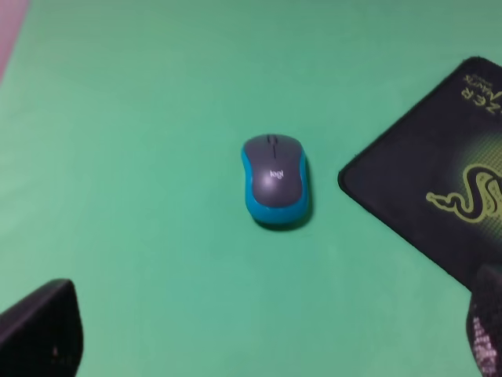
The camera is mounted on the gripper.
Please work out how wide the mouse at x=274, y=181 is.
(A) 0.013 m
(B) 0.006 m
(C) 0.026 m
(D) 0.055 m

(D)

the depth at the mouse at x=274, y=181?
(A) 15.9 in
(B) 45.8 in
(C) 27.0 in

(A)

